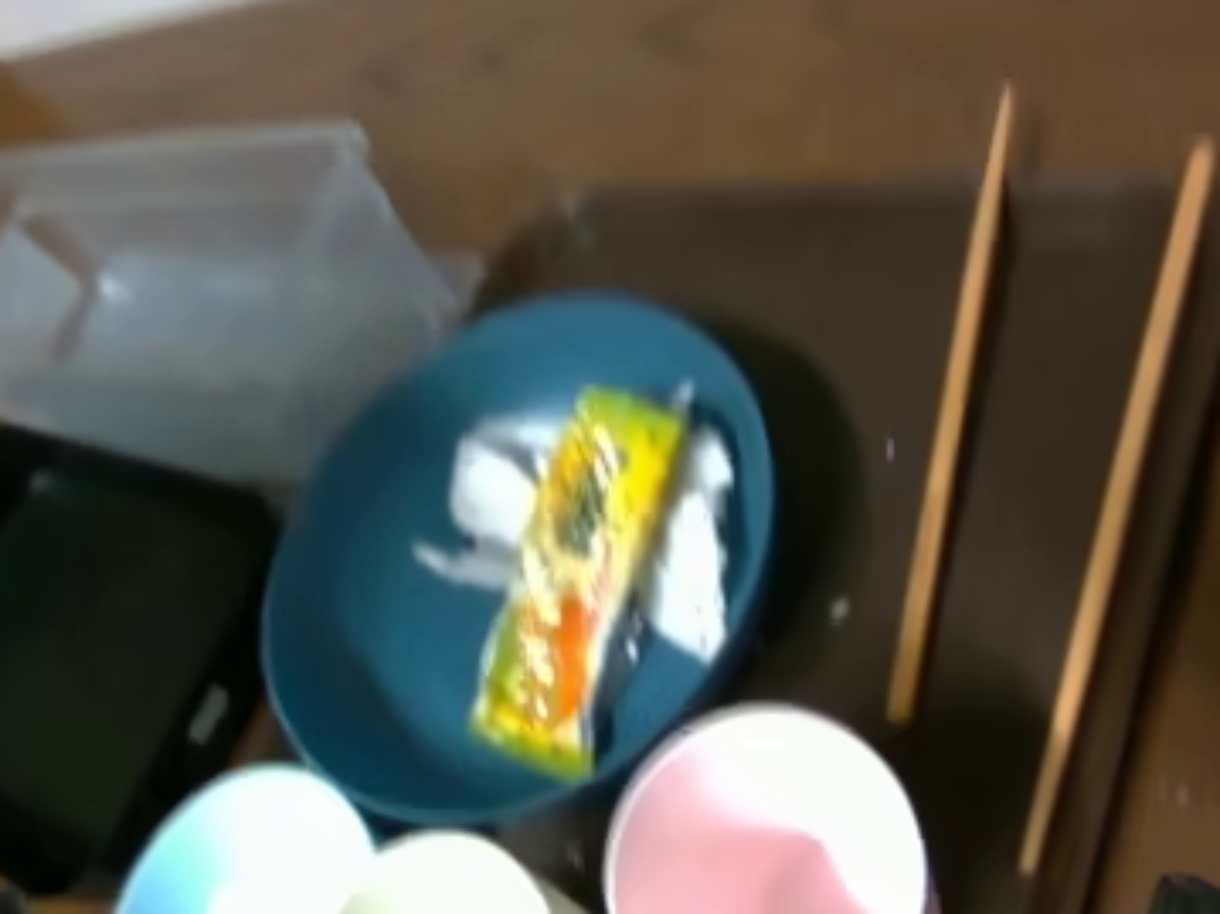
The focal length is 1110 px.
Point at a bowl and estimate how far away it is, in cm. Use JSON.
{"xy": [375, 626], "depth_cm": 43.4}
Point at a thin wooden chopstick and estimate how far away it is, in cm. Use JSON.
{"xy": [1167, 307], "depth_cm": 34.0}
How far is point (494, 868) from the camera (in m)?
0.291
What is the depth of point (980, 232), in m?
0.386
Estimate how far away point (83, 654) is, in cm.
53.6
